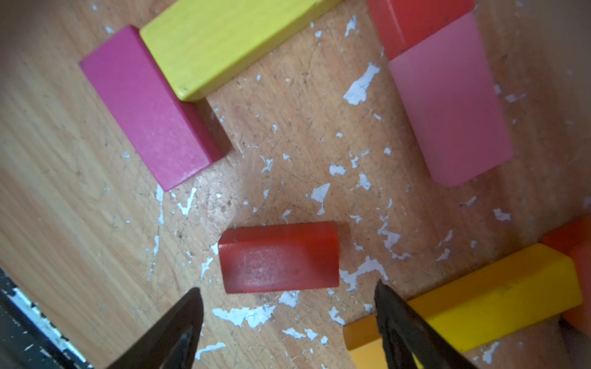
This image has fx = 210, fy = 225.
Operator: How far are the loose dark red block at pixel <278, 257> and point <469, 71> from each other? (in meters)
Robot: 0.112
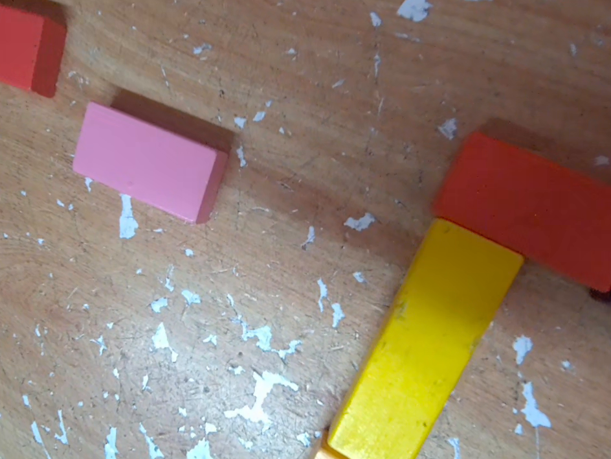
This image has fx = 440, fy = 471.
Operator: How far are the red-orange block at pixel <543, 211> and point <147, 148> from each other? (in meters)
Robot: 0.143
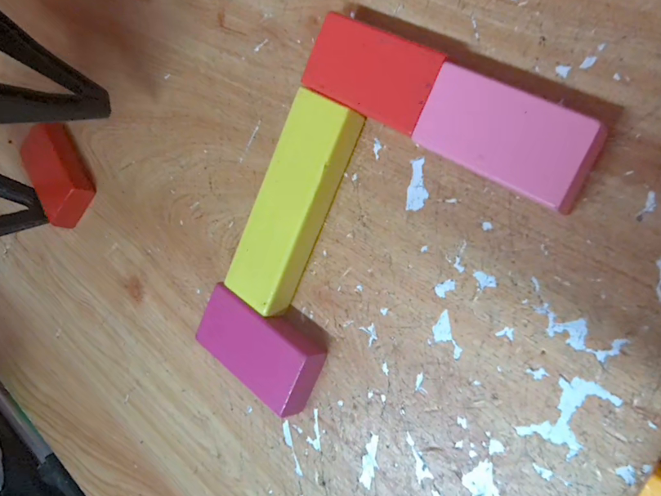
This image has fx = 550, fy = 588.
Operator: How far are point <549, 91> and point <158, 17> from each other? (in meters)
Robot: 0.225
